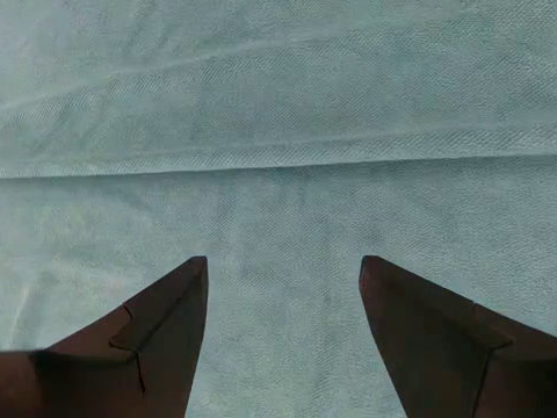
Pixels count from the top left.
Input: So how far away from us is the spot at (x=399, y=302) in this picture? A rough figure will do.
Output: From the lens, the spot at (x=399, y=302) is about 9 cm away.
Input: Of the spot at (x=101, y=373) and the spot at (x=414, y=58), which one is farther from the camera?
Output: Of the two, the spot at (x=414, y=58) and the spot at (x=101, y=373), the farther is the spot at (x=414, y=58).
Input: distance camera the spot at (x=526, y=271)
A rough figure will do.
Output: The spot at (x=526, y=271) lies at roughly 17 cm from the camera.
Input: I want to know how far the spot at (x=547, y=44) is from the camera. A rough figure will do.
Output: The distance between the lens and the spot at (x=547, y=44) is 16 cm.
